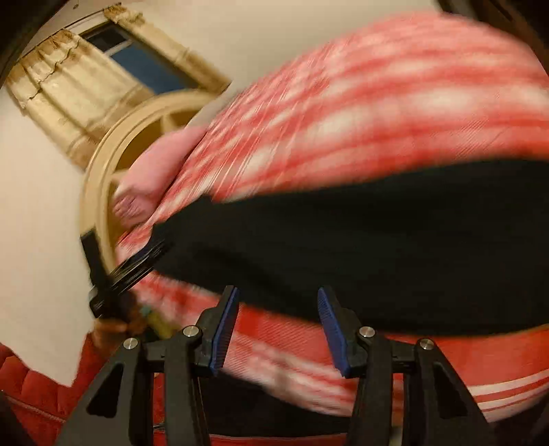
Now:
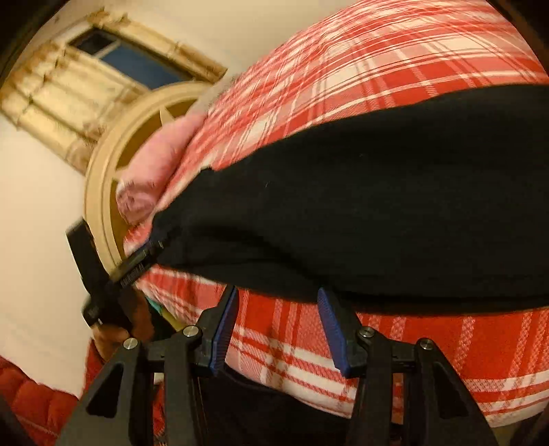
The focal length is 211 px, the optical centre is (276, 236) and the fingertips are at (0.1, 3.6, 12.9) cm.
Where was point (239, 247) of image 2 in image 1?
[234, 270]
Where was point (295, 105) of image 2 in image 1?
[294, 140]
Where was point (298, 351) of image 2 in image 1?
[295, 357]
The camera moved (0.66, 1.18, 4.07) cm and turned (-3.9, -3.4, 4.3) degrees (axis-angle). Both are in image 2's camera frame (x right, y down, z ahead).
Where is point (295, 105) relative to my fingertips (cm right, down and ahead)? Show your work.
Same point in image 1: (294, 140)
Lens distortion: too large to triangulate
Depth ≈ 25.3 cm
Right of the camera ≈ 2.7 cm
Down from the camera ≈ -18.2 cm
From the fingertips = (right, down, depth) - fingertips = (2.7, -18.2, 25.3) - (0.1, 3.6, 12.9) = (2.6, -21.8, 12.4) cm
Between the fingers? no
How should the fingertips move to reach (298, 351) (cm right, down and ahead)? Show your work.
Same point in image 1: (295, 357)
Lens distortion: too large to triangulate
Depth ≈ 12.7 cm
Right of the camera ≈ 1.5 cm
Down from the camera ≈ 7.8 cm
From the fingertips = (right, down, depth) - fingertips = (1.5, 7.8, 12.7) - (0.1, 3.6, 12.9) = (1.4, 4.2, -0.2) cm
Between the fingers? no
